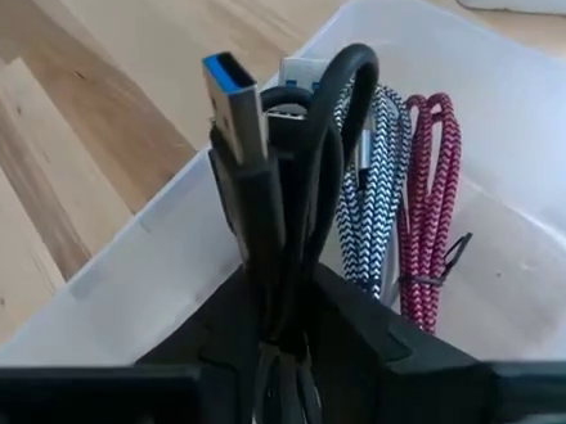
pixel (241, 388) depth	2.5 inches.
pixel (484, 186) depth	7.4 inches.
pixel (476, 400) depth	1.6 inches.
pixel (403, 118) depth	6.2 inches.
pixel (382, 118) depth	6.1 inches.
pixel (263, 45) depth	9.3 inches.
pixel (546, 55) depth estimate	8.3 inches.
